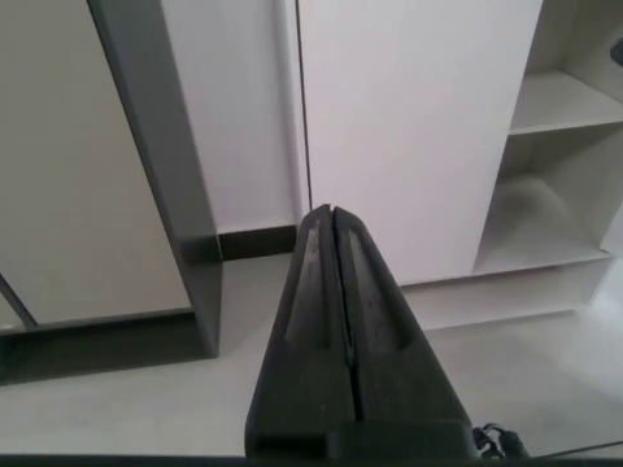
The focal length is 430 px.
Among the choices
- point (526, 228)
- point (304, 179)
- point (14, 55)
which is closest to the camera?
point (14, 55)

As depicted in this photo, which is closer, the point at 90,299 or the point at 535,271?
the point at 90,299

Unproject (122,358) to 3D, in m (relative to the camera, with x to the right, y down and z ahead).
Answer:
(-0.289, 0.192, 0.634)

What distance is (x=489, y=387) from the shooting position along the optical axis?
0.613 meters

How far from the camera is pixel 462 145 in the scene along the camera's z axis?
476 millimetres

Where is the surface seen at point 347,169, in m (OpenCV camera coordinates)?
(0.039, -0.071, 0.475)

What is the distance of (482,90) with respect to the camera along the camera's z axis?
0.440 m

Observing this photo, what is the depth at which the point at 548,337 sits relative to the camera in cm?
66.4

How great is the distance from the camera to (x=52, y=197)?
446 mm

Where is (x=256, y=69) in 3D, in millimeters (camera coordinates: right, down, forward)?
(-84, -248, 642)

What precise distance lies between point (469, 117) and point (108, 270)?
0.456 m

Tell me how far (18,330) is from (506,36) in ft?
2.231

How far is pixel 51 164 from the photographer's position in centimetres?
42.4

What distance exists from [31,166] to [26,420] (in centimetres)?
40.1

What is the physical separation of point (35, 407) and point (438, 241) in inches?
24.54

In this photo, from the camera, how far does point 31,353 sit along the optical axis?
0.639 metres

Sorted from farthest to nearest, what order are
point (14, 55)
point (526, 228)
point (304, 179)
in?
1. point (526, 228)
2. point (304, 179)
3. point (14, 55)

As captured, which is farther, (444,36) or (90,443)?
(90,443)

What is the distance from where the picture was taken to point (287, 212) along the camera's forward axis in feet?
2.631

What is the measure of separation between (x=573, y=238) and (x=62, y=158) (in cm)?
67.9

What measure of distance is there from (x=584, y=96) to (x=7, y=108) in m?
0.693

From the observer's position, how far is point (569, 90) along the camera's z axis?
2.015 feet

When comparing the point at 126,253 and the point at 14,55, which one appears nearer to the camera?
the point at 14,55
